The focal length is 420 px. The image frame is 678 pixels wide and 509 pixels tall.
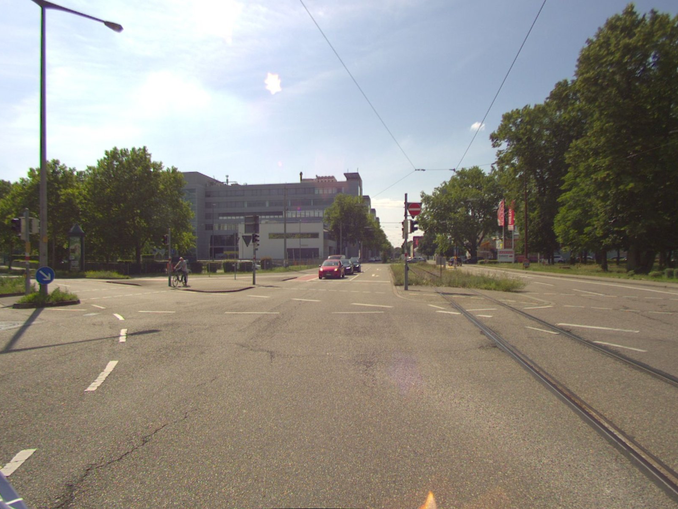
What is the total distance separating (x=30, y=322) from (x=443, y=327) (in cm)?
1003

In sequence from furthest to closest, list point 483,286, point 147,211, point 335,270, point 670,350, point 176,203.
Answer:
point 176,203 > point 147,211 > point 335,270 > point 483,286 > point 670,350

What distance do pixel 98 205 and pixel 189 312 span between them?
154 ft

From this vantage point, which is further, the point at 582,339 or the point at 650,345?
the point at 582,339

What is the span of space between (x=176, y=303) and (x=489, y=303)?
10.7 meters

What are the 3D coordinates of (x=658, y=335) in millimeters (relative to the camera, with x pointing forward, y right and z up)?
(8229, 5933, -1463)

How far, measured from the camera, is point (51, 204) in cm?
4505

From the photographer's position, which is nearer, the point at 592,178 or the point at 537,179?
the point at 592,178

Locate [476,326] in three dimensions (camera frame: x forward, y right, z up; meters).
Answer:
(9.42, 2.98, -1.52)

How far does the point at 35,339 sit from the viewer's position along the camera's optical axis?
786 centimetres

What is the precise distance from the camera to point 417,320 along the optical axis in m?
10.2

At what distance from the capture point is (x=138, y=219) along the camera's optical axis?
165 feet

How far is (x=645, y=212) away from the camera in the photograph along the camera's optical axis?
36.7m

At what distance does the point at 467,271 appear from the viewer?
24360 mm

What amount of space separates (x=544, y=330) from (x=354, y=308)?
17.6 feet

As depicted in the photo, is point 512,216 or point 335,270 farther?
point 512,216

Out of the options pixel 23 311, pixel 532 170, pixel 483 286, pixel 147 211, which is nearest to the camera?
pixel 23 311

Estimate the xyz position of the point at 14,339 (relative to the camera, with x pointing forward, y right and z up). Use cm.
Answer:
(786, -630, -160)

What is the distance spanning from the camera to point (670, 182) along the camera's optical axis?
4361 cm

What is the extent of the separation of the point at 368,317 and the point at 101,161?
177 feet

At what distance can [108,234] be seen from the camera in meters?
47.4

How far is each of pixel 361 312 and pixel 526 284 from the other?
36.2ft

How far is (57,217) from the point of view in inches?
1847
